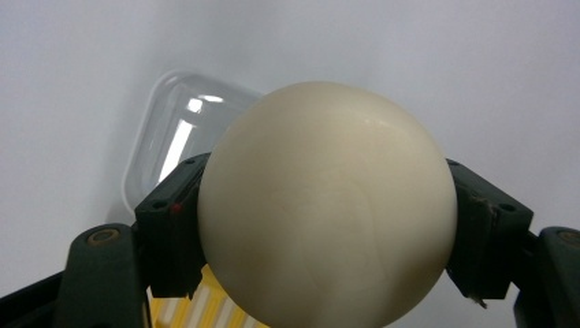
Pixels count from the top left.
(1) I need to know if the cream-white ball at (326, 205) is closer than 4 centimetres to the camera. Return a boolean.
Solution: false
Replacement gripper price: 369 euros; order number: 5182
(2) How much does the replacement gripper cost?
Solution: 369 euros
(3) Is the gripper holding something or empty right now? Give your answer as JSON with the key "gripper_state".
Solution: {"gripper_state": "holding something"}
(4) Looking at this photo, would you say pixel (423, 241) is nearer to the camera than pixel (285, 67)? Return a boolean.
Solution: true
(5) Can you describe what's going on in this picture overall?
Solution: A large, smooth, cream-coloured round object fills the middle of the view, between two black gripper fingers. Behind it, on a pale surface, are a clear plastic container and part of something yellow with slats or ridges.
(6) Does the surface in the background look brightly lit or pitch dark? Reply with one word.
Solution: Bright
